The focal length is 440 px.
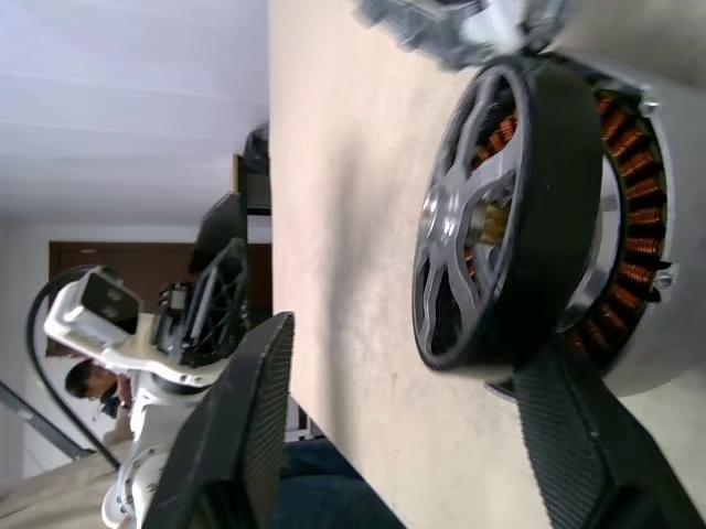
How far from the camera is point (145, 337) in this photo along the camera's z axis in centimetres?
26.9

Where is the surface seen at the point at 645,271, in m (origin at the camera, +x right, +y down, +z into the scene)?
(0.056, 0.001, 0.081)

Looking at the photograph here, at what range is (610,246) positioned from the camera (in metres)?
0.09

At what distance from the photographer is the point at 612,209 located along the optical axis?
0.09 m

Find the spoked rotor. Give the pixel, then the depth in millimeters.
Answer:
(487, 209), 99 millimeters

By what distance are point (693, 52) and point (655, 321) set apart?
2.84 inches

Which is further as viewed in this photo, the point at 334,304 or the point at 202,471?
the point at 334,304

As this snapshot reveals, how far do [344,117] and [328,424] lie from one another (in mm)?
256

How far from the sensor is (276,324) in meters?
0.09

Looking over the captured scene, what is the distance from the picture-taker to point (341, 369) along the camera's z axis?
34.2 cm

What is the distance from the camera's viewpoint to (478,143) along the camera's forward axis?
0.358 feet

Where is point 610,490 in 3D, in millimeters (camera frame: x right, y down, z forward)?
(38, 32, 61)

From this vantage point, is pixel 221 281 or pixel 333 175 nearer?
pixel 221 281

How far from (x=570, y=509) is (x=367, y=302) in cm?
22.5

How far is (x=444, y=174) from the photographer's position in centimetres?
12.1

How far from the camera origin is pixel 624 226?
0.275 ft

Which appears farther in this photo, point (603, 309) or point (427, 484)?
point (427, 484)

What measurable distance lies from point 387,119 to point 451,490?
208 millimetres

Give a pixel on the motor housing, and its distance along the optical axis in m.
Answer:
(629, 266), 0.084 m
